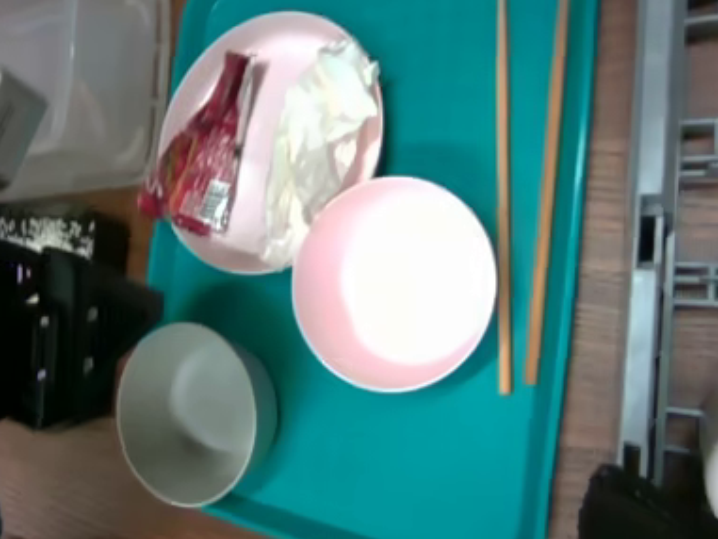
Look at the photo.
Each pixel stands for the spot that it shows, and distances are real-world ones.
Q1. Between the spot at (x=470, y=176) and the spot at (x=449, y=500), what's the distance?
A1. 192 millimetres

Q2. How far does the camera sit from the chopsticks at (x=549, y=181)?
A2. 355 millimetres

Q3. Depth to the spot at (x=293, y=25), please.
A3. 423 millimetres

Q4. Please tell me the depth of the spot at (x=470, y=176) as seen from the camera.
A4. 379 millimetres

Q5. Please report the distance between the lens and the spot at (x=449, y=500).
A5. 365 millimetres

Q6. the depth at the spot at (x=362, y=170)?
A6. 377 millimetres

